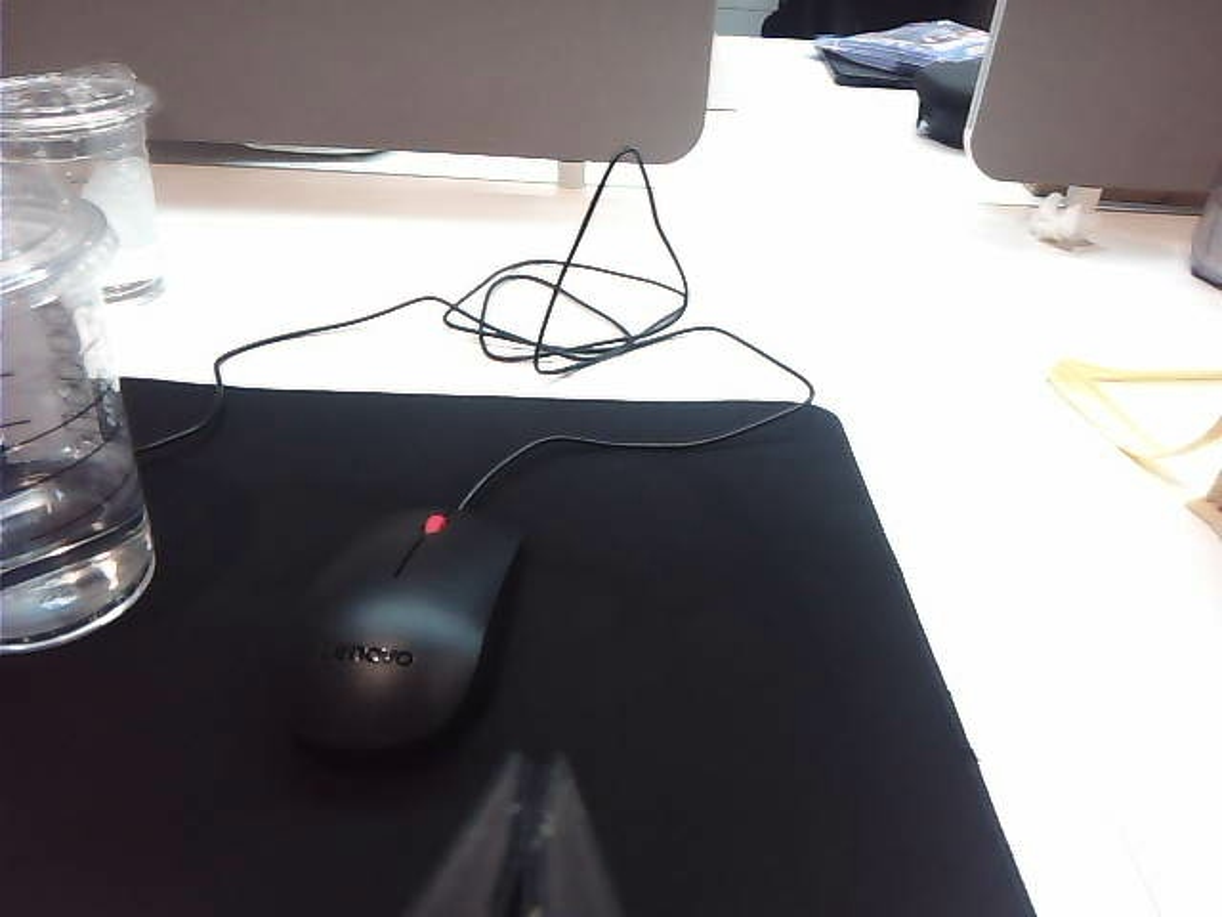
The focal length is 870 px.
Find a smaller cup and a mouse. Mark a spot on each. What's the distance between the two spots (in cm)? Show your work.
Smaller cup: pixel (73, 123), depth ~ 41.5 cm
Mouse: pixel (396, 612), depth ~ 25.5 cm
Difference across the image ~ 28.3 cm
Depth difference = 41.5 - 25.5 = 16.0 cm
Straight-line distance = sqrt(difference across the image**2 + depth difference**2) = sqrt(28.3**2 + 16.0**2) = 32.5 cm
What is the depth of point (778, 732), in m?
0.26
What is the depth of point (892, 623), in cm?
30.0
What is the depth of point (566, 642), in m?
0.28
